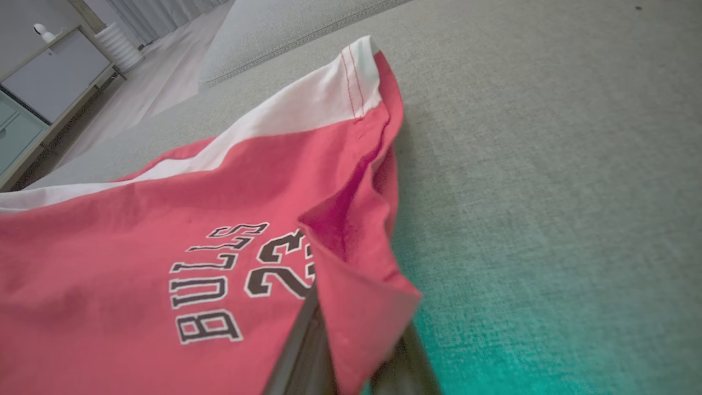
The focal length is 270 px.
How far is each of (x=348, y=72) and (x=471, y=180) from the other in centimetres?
8.2

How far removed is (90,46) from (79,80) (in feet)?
1.30

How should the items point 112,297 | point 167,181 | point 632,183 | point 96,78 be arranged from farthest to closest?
1. point 96,78
2. point 167,181
3. point 112,297
4. point 632,183

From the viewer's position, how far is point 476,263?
98 mm

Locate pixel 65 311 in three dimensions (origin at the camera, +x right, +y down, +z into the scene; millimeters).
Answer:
(-133, 42, 119)

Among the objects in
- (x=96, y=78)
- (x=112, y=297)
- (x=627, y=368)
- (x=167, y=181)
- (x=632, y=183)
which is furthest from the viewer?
(x=96, y=78)

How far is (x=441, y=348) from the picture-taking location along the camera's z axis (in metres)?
0.09

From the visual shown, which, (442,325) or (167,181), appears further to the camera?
(167,181)

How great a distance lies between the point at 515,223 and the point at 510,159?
1.24 inches

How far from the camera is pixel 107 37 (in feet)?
7.52

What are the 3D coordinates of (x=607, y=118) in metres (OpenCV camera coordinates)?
(0.109, -0.044, 0.111)

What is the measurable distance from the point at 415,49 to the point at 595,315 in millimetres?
185

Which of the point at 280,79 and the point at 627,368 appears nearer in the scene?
the point at 627,368

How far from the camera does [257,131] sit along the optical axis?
0.456 feet

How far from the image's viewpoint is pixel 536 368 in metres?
0.08

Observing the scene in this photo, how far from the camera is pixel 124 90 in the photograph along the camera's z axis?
2.15 m

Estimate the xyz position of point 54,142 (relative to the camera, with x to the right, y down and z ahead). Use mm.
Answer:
(-2359, -620, 2025)

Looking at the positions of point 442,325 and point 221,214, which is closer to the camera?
point 442,325

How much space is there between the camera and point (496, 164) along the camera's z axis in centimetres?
11.5

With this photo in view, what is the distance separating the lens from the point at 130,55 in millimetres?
2474

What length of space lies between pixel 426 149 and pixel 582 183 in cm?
6.3

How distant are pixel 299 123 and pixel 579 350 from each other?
145mm

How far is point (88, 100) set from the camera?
205.7 centimetres
